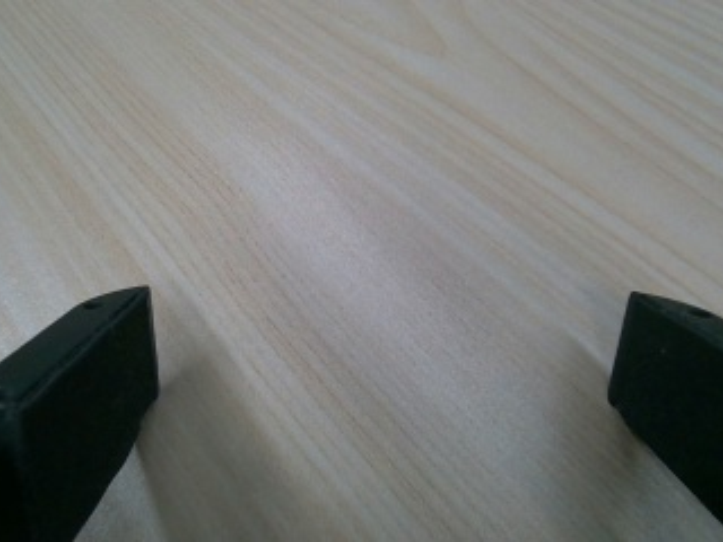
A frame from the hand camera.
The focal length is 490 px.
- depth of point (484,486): 4 inches
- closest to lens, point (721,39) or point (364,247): point (364,247)
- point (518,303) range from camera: 4 inches
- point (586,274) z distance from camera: 4 inches
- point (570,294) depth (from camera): 4 inches
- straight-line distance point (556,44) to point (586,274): 3 inches
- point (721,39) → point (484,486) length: 6 inches
